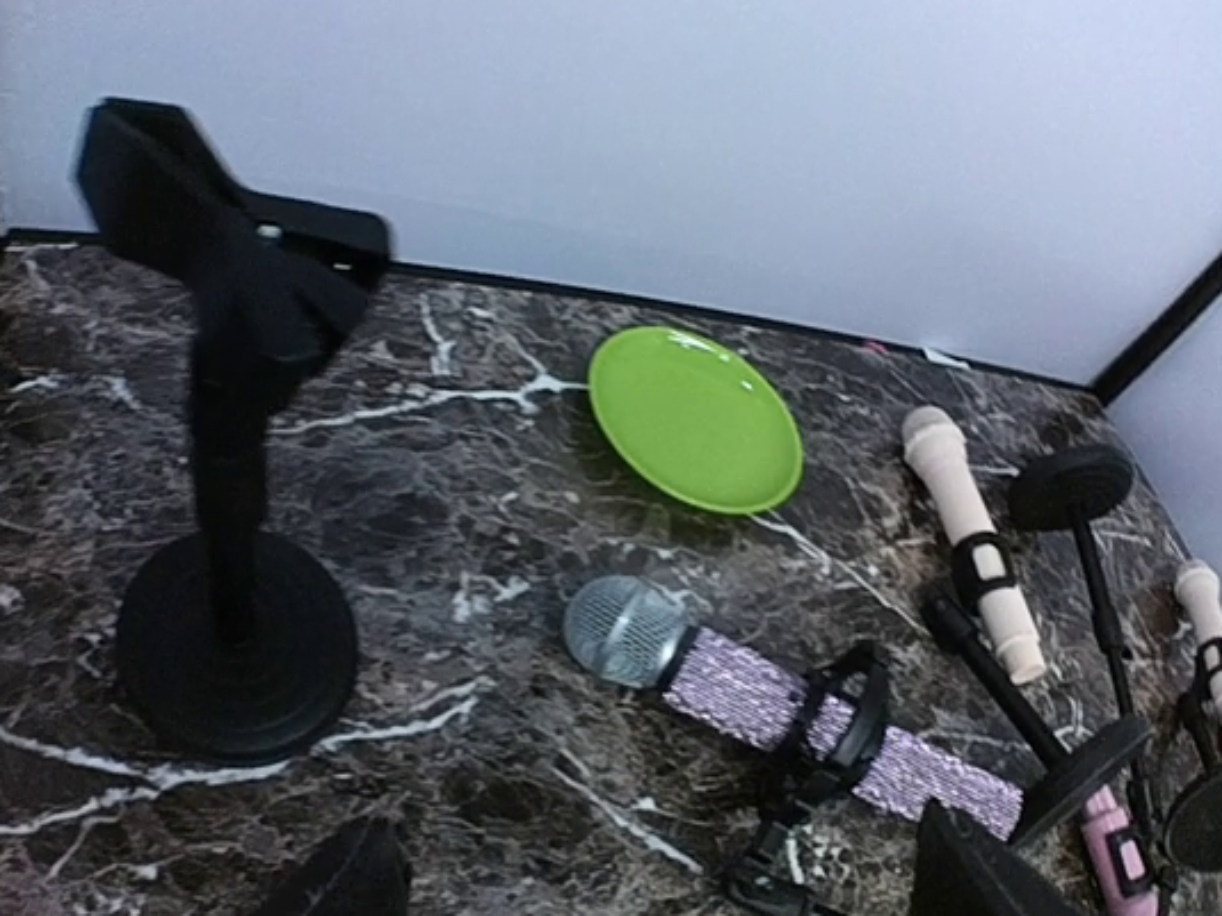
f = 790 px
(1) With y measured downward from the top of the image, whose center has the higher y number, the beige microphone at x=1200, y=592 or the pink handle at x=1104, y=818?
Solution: the pink handle
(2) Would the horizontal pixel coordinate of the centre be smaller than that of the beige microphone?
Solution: yes
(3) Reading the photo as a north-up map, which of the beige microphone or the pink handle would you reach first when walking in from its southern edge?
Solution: the pink handle
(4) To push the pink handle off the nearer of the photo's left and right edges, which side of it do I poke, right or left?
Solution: left
